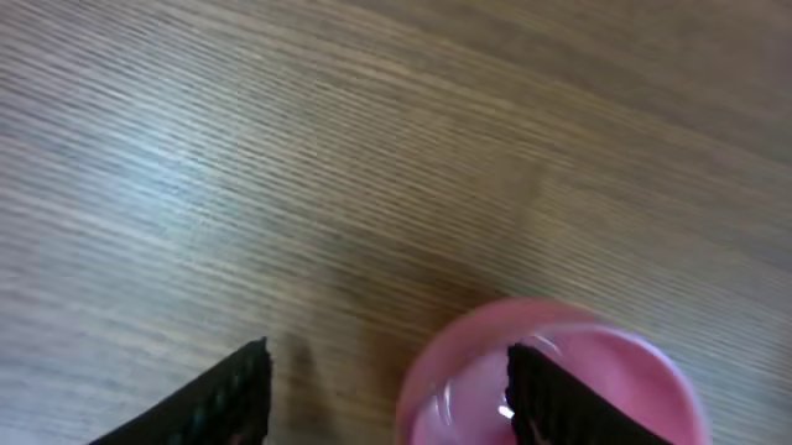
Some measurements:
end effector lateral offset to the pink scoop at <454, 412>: 1.9 cm right
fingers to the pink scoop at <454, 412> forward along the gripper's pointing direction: 1.6 cm
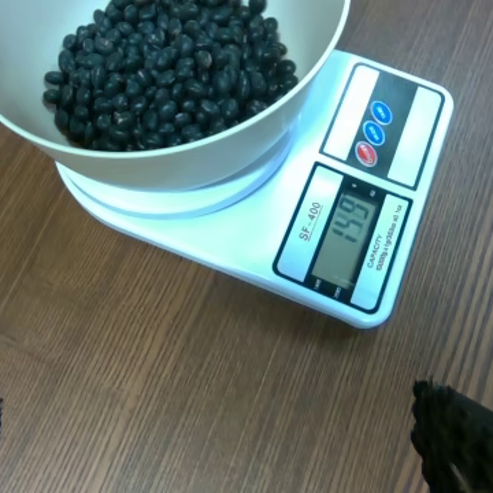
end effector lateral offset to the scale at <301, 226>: 4.5 cm right
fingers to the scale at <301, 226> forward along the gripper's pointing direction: 14.1 cm
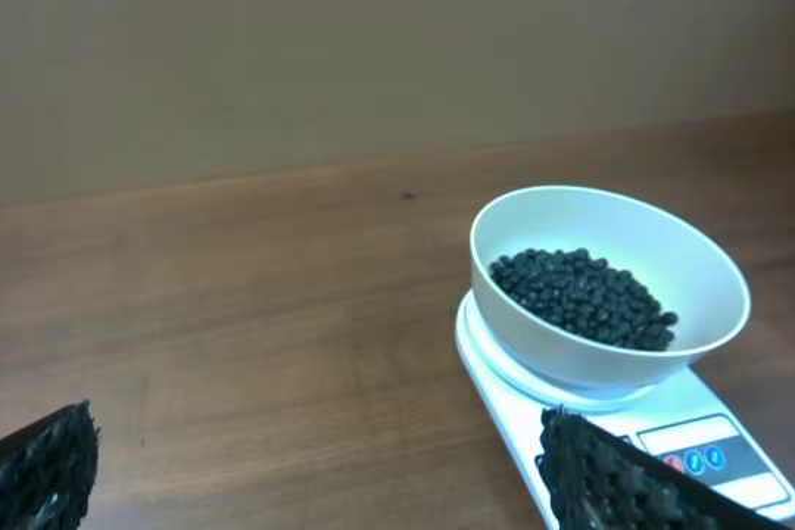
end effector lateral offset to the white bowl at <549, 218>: 17.8 cm right
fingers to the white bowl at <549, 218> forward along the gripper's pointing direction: 29.3 cm
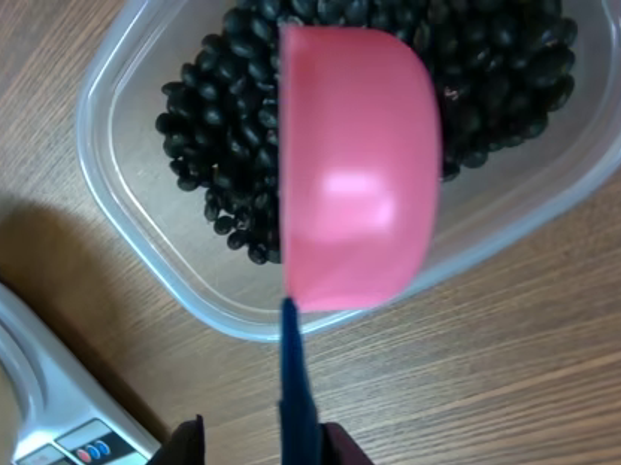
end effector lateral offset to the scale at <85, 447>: 13.3 cm left
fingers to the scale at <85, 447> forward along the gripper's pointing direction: 19.8 cm
